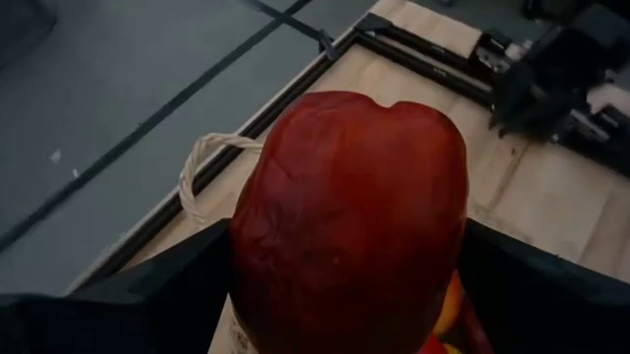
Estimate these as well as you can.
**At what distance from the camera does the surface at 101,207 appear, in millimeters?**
1598

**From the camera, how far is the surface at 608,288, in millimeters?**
61

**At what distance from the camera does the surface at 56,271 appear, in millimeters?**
1447

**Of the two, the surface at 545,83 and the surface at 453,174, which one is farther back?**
surface at 545,83

